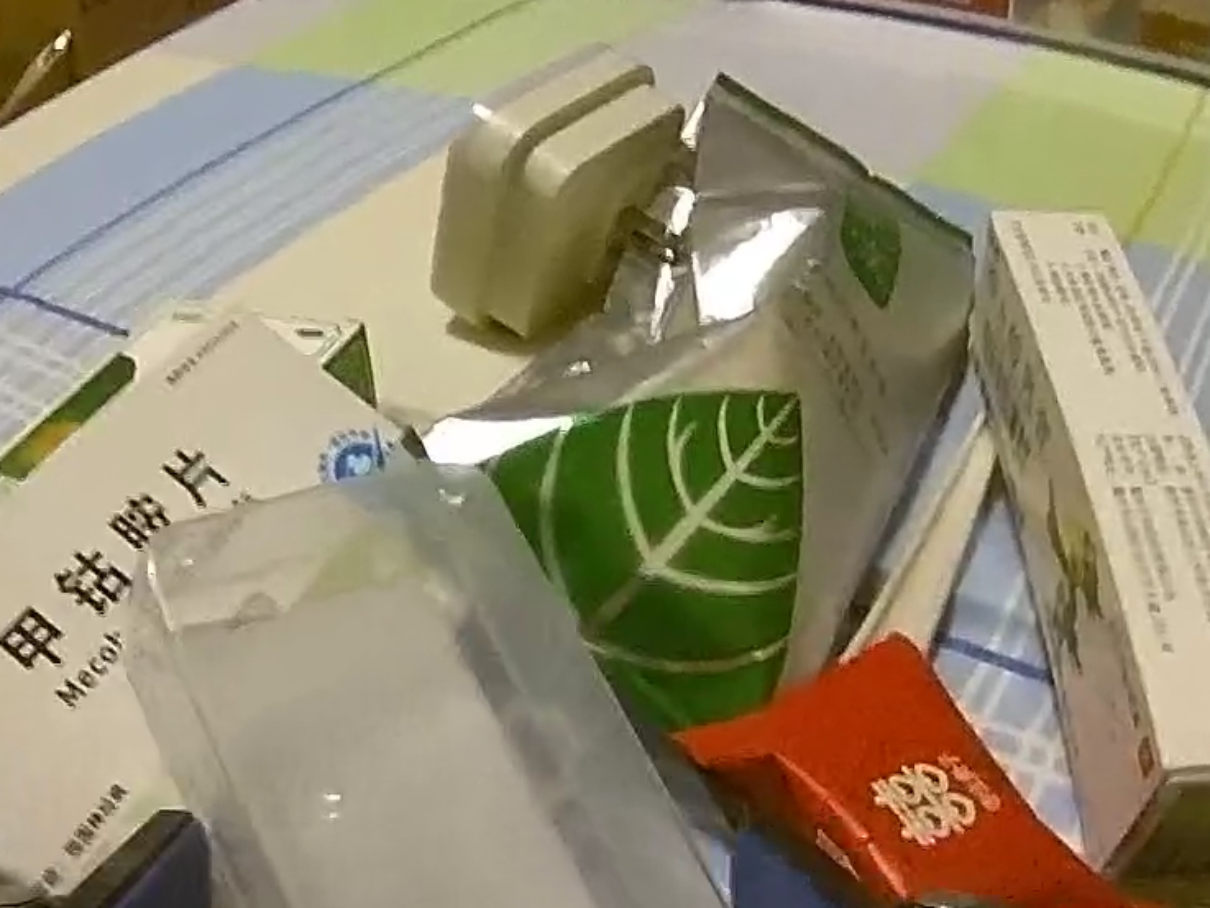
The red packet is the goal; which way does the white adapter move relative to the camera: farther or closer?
Closer.

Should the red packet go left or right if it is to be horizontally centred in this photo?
Left.

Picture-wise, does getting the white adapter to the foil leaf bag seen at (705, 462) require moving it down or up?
Down.

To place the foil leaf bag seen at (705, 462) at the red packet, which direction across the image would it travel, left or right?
Right.

